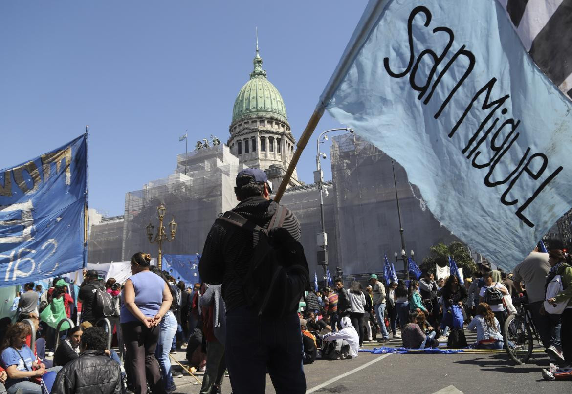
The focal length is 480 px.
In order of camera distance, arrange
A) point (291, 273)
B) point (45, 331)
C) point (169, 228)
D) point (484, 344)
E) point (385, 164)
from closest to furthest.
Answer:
point (291, 273), point (484, 344), point (45, 331), point (385, 164), point (169, 228)

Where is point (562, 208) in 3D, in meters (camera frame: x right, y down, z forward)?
(1.44, 0.06, 2.52)

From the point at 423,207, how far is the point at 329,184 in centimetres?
5293

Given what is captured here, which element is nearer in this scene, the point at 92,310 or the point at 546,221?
the point at 546,221

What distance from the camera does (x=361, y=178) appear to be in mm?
36344

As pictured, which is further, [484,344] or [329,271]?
[329,271]

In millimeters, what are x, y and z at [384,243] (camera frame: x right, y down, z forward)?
(6969, 3285, 34344)

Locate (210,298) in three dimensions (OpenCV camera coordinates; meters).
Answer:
(-0.88, 1.18, 5.62)

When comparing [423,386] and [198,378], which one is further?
[198,378]

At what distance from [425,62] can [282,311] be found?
1.66m

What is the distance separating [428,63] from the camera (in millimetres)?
2850

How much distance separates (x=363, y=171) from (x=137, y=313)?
32650 mm

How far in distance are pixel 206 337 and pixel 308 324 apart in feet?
17.7

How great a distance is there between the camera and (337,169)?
38469mm

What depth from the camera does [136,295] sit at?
4.92 meters

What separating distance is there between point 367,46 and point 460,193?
1030mm

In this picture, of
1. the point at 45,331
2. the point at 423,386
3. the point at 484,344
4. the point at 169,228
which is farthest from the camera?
the point at 169,228

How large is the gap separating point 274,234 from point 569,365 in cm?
490

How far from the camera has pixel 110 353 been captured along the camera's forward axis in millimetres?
5691

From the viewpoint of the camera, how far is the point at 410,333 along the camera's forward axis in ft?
31.0

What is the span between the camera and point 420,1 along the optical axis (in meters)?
2.81

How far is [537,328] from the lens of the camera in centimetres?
650

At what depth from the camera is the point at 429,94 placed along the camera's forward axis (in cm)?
287
